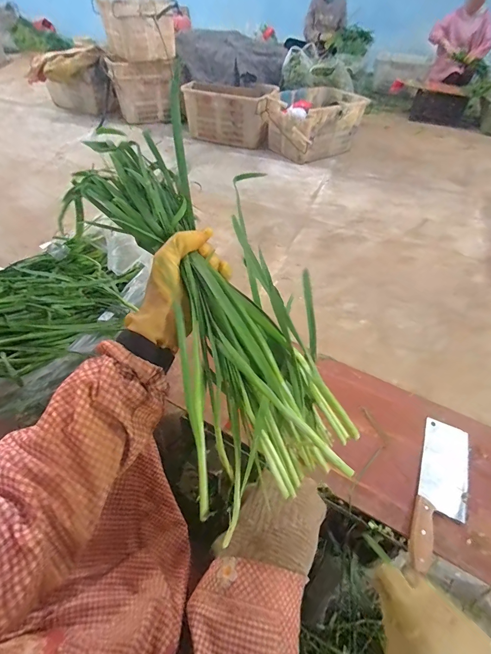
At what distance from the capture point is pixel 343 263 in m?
1.628

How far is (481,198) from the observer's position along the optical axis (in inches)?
84.86

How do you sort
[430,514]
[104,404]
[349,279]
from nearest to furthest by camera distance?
[104,404] < [430,514] < [349,279]

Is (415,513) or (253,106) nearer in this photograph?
(415,513)

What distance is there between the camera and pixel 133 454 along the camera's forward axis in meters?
0.336

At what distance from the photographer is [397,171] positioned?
2414 millimetres

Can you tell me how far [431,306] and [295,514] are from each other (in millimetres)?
1282

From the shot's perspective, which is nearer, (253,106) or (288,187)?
(288,187)

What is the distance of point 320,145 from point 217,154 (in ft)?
2.479

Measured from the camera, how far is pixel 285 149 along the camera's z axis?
243.5 centimetres

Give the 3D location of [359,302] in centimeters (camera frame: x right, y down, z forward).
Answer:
(51.0, -10.9, 146.3)

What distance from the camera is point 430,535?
0.531 metres

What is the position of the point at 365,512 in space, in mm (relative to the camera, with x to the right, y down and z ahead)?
(211, 327, 574)

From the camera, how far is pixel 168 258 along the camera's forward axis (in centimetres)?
34.9

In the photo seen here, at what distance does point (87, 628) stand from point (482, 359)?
134.9 cm

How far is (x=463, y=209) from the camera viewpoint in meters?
2.052

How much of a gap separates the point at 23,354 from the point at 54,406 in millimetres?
365

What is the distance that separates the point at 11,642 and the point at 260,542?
0.296m

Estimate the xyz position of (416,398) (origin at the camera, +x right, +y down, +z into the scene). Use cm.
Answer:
(36.6, 15.4, 69.8)

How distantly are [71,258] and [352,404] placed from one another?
0.804m

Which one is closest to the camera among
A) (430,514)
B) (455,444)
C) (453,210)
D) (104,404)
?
(104,404)

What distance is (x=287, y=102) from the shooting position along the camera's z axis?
2.345 meters

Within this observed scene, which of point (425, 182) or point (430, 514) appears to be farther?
point (425, 182)
